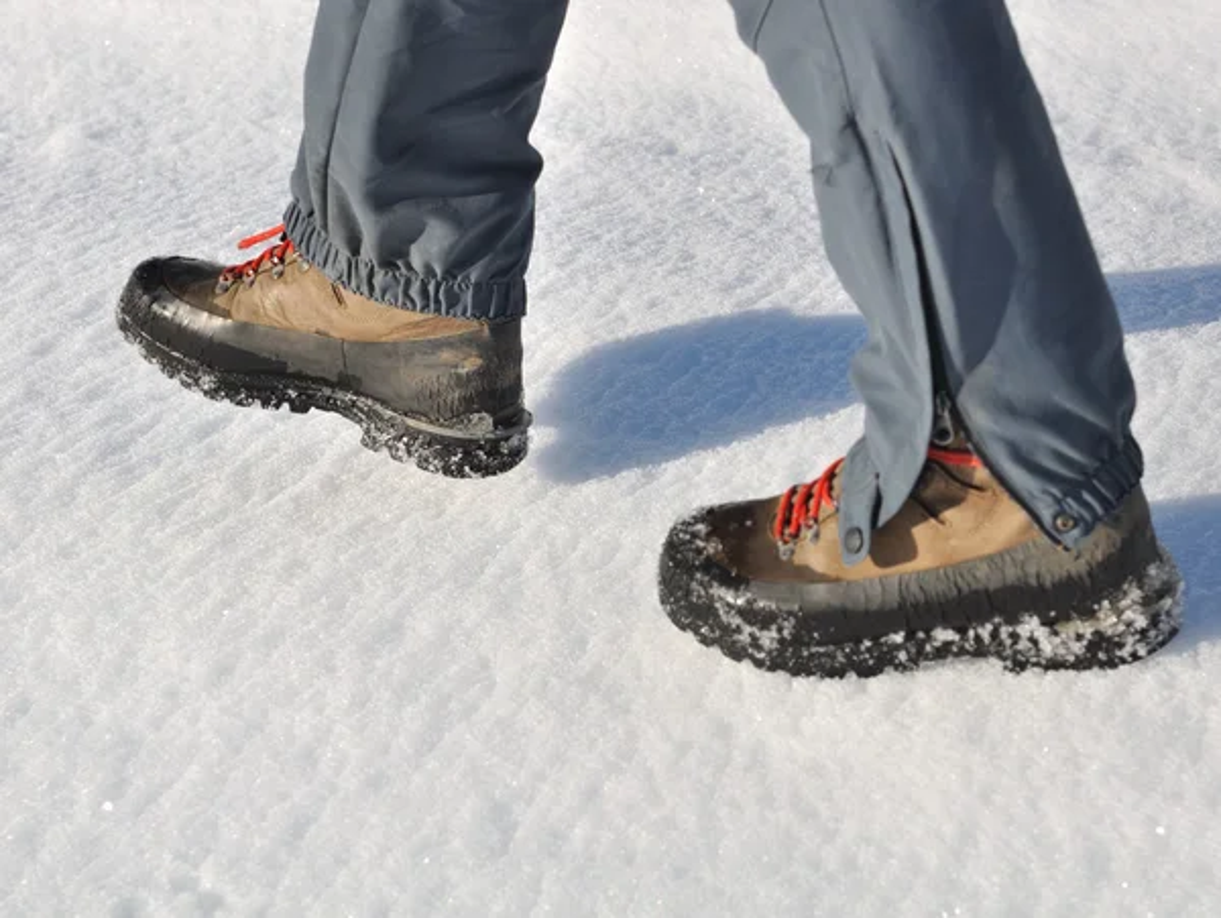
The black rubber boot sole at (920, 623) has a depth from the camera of 135 cm.
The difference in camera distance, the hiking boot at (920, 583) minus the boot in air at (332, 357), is -24 cm.
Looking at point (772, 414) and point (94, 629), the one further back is point (772, 414).
